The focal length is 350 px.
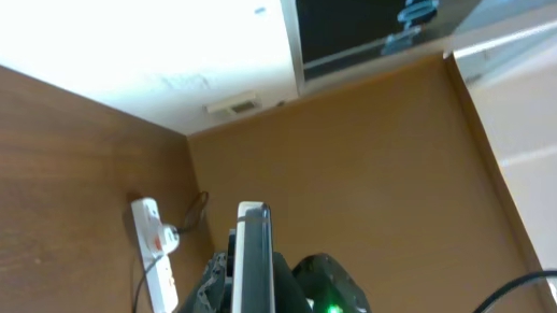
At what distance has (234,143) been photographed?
1028 millimetres

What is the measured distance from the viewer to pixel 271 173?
39.42 inches

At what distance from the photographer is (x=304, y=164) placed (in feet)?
3.250

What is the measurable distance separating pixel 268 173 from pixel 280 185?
48 millimetres

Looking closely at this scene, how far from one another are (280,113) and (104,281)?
65.6 centimetres

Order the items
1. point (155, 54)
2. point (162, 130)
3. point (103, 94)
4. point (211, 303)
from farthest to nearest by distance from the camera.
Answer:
1. point (162, 130)
2. point (103, 94)
3. point (155, 54)
4. point (211, 303)

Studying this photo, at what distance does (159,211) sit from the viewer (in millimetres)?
734

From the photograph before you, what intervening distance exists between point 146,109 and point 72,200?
0.958ft

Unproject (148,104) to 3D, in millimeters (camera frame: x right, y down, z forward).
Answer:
(-268, -107, 702)

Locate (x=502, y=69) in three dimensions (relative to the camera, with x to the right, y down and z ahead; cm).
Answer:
(109.1, -42.6, 175.5)

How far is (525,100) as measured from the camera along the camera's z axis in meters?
1.858

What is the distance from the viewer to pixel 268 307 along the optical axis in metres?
0.072

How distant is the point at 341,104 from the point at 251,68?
1.317ft

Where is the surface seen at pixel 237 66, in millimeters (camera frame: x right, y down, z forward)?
(-77, -168, 640)

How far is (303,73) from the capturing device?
1.023 metres

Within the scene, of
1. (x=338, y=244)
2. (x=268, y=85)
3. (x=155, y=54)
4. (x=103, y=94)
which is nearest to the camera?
(x=155, y=54)

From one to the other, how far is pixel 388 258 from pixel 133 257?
0.641 m

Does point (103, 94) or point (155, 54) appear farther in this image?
point (103, 94)

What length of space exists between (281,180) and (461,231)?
479 mm

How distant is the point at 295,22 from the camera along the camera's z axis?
2.081 feet

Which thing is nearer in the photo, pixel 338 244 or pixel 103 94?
pixel 103 94

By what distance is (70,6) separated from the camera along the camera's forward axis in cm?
34.9

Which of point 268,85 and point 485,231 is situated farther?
point 485,231
